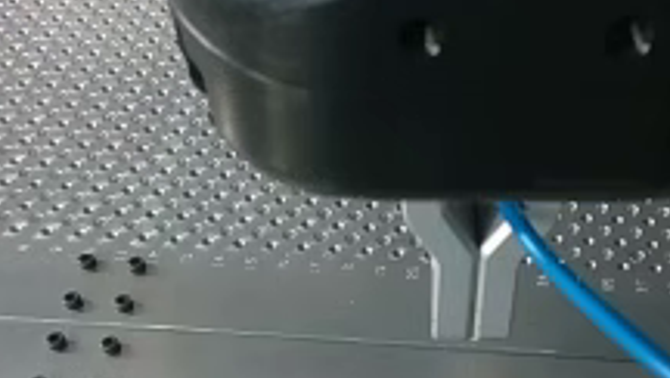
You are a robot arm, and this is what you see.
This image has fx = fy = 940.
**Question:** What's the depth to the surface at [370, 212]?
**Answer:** 24.0 inches

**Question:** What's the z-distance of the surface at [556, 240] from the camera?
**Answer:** 23.2 inches

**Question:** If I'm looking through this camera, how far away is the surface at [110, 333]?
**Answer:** 21.5 inches

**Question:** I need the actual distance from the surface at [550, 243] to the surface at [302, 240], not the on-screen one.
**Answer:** 6.2 inches

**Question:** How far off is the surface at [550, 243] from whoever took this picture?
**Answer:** 23.0 inches

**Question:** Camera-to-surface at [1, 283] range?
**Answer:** 22.7 inches

